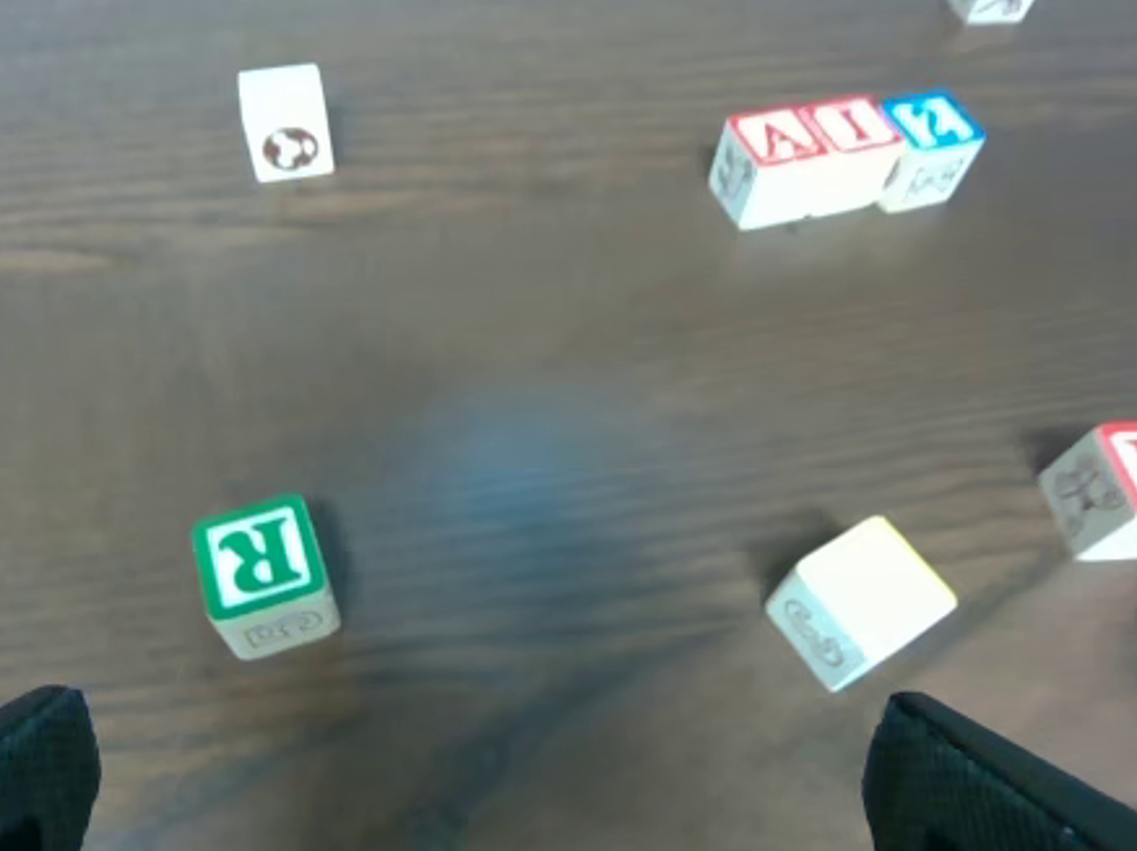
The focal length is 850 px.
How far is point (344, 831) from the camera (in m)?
0.210
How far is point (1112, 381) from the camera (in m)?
0.289
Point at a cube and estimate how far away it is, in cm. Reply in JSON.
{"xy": [269, 597], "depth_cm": 21.1}
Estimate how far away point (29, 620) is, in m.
0.238
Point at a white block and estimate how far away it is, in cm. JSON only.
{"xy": [279, 94], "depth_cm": 31.8}
